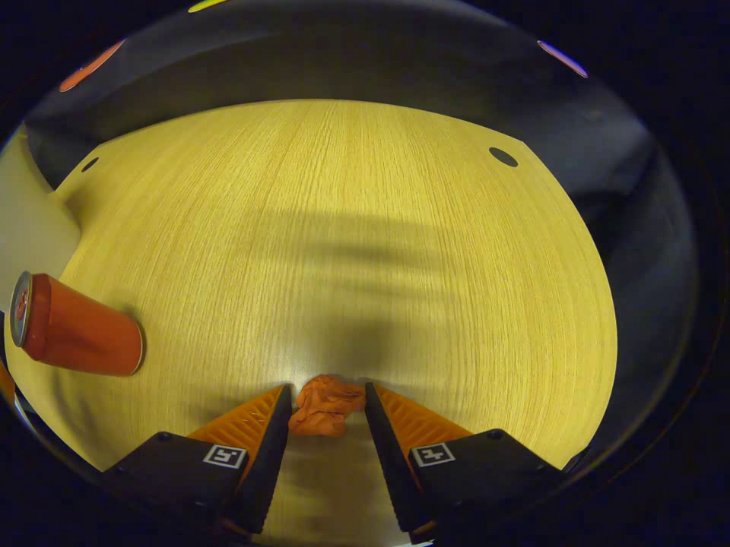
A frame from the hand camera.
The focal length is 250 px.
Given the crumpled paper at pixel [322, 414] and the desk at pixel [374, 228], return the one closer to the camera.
The crumpled paper.
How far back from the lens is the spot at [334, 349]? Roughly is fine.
15 cm.
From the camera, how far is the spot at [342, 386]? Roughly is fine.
13 cm.
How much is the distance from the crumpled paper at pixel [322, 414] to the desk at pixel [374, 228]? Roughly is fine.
15 cm.
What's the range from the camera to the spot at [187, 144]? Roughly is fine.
22 cm.
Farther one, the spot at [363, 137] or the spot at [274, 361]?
The spot at [363, 137].
